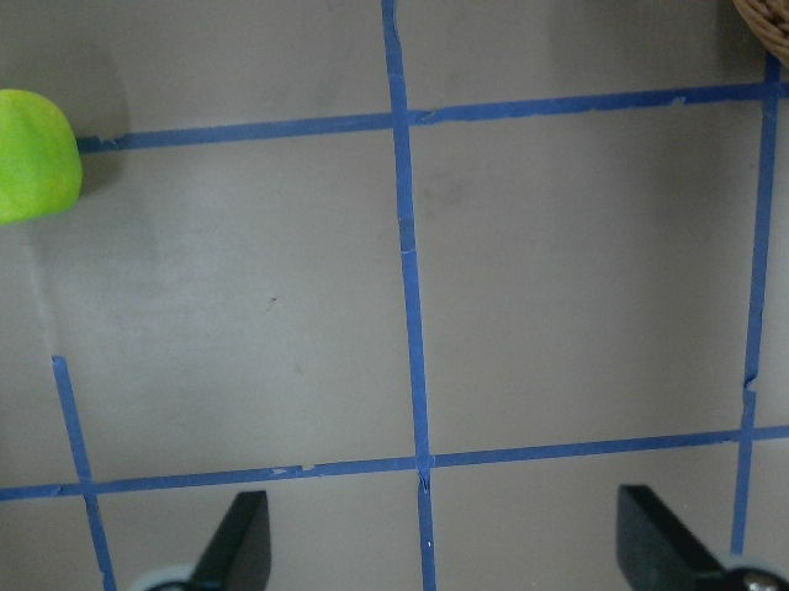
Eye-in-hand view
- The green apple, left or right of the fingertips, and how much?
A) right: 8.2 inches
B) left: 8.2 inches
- B
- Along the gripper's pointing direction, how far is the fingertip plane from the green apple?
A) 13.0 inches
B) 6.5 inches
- B
